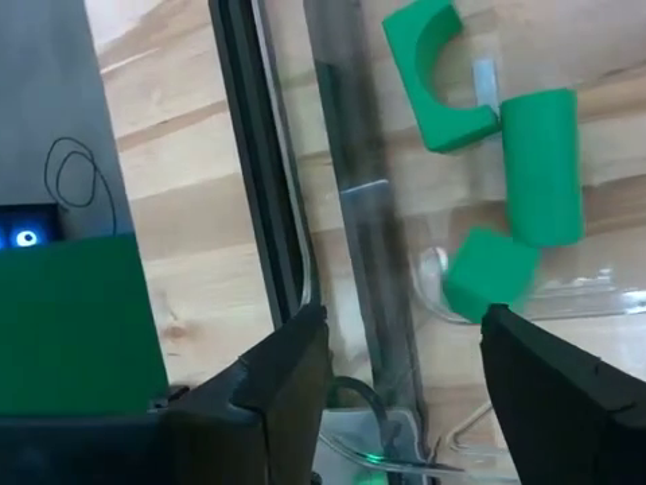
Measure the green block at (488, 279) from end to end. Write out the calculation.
Actual span ≈ 4.3 cm
Edge pixels: (470, 321), (507, 237)
Span in pixels = √((507 - 470)² + (321 - 237)²) = 92 px
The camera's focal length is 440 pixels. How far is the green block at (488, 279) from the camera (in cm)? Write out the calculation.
Distance from the camera = focal length · actual span / span in pixels = 440 · 4.3 / 92 = 20.6 cm
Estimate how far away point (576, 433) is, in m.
0.065
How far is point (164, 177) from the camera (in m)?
0.287
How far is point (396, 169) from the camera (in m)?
0.226
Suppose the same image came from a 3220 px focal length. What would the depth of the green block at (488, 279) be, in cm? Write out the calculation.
Distance from the camera = focal length · actual span / span in pixels = 3220 · 4.3 / 92 = 150.5 cm
